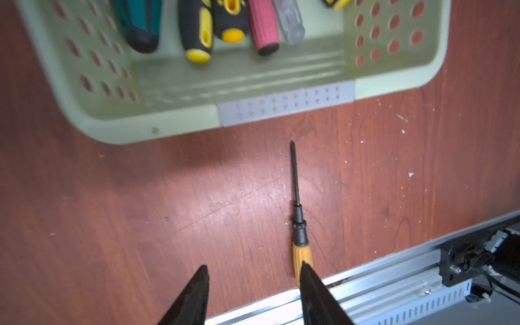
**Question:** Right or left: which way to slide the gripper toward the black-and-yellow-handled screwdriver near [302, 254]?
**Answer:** Right.

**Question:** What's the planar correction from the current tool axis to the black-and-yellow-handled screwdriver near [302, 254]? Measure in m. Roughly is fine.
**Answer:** Right 0.05 m and down 0.09 m.

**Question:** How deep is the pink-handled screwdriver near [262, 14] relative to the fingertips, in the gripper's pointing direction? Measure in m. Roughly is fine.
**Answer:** Roughly 0.12 m.

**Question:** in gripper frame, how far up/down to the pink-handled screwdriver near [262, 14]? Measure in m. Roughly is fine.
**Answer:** Up 0.12 m.

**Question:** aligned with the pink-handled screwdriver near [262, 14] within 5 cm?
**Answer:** No.

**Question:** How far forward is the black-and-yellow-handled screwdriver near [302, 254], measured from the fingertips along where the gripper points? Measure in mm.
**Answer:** Roughly 78 mm.

